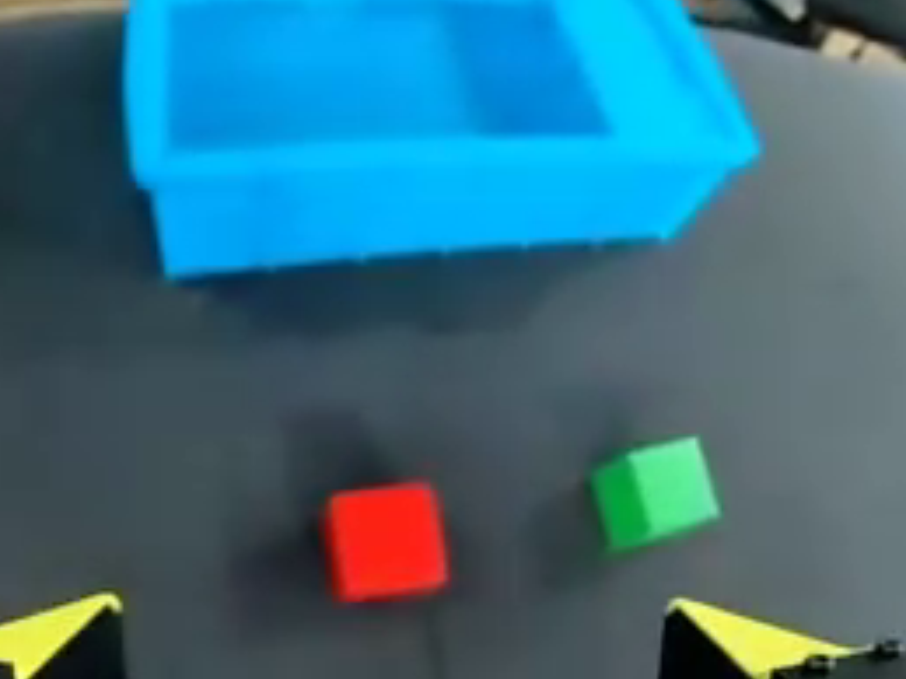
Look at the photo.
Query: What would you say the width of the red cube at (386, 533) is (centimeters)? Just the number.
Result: 3.4
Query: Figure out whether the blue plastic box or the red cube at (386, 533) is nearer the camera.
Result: red cube
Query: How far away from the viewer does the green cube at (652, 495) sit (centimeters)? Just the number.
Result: 23.5
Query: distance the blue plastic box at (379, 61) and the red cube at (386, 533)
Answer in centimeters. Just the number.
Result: 22.0
